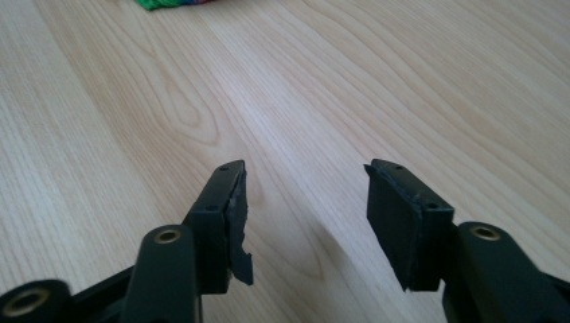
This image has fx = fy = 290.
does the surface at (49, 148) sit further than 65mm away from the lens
Yes

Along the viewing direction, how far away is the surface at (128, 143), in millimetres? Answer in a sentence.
The surface at (128, 143) sits about 136mm away.

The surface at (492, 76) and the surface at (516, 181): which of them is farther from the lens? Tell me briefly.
The surface at (492, 76), by depth.

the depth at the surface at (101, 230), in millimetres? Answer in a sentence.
The surface at (101, 230) sits about 117mm away.

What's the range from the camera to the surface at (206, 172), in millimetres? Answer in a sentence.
I'd say 133mm.

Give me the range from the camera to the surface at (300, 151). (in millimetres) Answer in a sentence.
It's about 144mm away.

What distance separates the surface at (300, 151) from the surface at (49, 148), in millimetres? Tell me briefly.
115mm or so.

